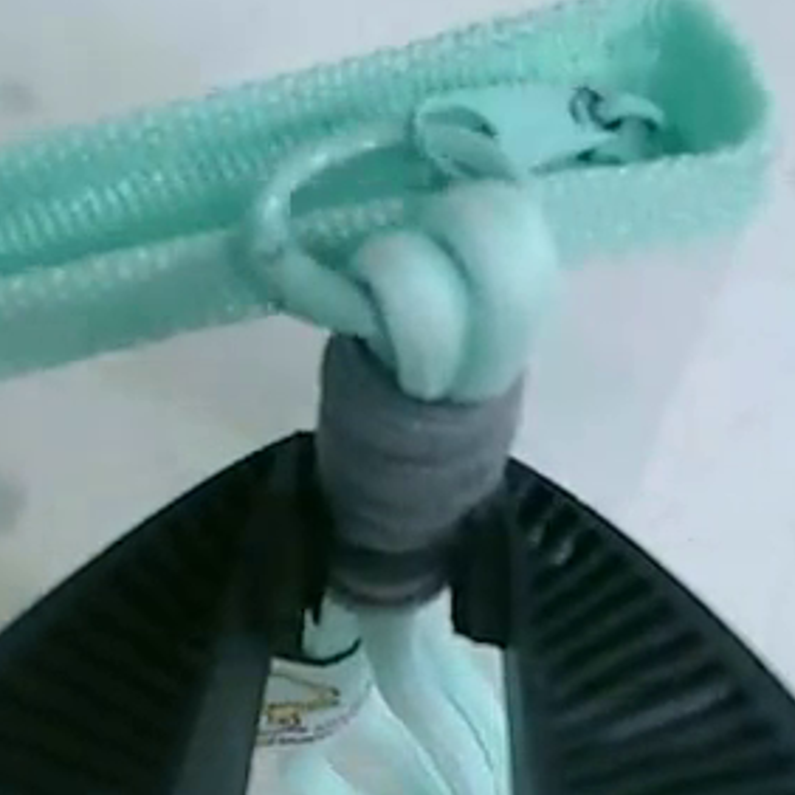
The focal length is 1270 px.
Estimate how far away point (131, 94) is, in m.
0.343
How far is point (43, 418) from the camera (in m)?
0.302
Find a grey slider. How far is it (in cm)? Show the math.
Pixel: (407, 466)
Endpoints: (316, 460), (483, 501)
Size in the image = √((483 - 316)² + (501 - 460)²) = 172 px
Physical size ≈ 1.7 cm
Depth = focal length · physical size / size in the image = 1270 · 1.7 / 172 = 12.6 cm
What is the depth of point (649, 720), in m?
0.094
